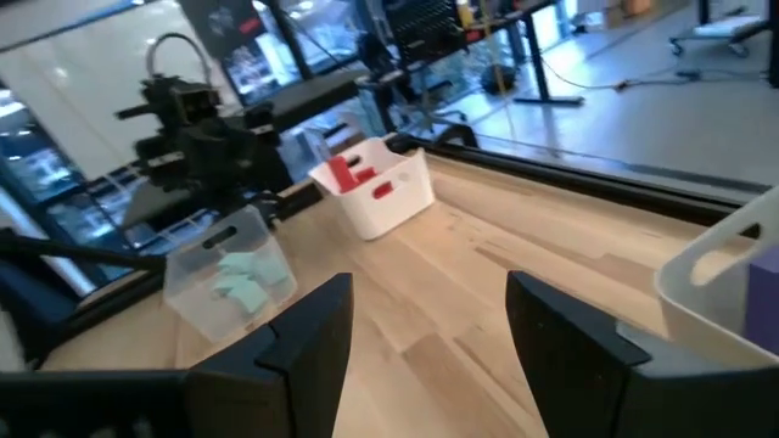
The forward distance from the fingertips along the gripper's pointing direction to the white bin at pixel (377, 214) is forty-one centimetres.
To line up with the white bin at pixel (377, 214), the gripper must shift left.
